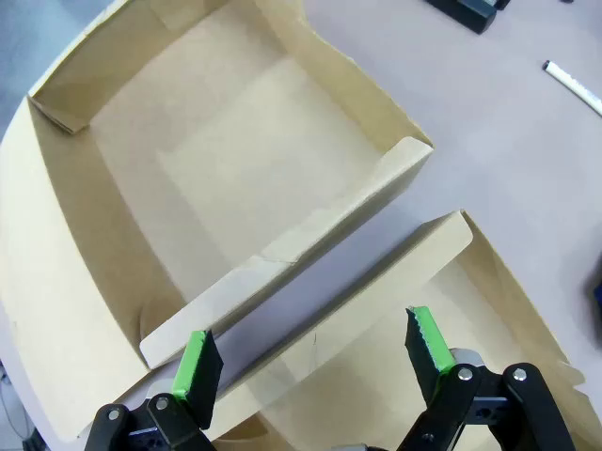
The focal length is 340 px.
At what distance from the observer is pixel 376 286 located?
15.1 centimetres

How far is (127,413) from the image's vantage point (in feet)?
0.273

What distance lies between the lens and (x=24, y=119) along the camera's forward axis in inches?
7.67

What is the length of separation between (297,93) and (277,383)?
20.5 cm

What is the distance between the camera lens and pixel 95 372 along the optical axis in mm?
174

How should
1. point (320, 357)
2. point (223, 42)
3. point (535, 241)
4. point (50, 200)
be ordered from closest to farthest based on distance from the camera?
point (320, 357), point (50, 200), point (535, 241), point (223, 42)

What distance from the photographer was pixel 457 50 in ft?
0.775

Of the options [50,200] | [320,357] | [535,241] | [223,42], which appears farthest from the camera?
[223,42]

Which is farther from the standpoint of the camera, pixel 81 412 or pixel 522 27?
pixel 522 27

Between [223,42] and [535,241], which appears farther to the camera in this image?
[223,42]

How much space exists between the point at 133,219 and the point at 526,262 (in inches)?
12.30

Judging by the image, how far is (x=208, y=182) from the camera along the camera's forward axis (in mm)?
253

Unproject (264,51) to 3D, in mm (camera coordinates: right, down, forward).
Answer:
(-30, -150, 257)

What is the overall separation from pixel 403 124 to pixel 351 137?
7.6 centimetres

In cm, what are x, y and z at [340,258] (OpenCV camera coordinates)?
(2.8, 2.0, 23.6)

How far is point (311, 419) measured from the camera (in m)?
0.228

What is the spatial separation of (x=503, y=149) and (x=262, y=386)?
0.233 meters

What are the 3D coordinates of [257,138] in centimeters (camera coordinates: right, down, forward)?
(-3.3, -7.0, 25.1)

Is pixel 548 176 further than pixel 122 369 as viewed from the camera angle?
Yes

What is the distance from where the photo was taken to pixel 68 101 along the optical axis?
0.231 m

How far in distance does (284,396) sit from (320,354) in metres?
0.108

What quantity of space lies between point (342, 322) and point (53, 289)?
190 mm

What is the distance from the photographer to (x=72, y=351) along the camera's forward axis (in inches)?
7.14
